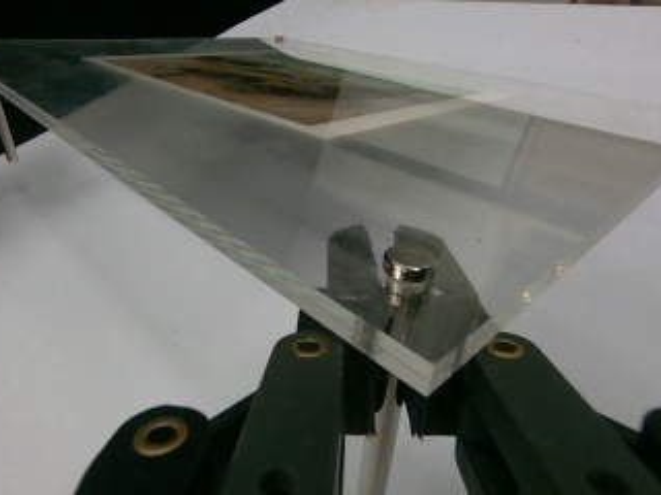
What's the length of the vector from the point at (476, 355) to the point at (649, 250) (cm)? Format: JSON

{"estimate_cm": 13.5}

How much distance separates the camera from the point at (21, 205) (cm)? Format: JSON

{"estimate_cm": 28.6}

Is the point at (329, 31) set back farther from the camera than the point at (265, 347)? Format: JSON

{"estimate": true}

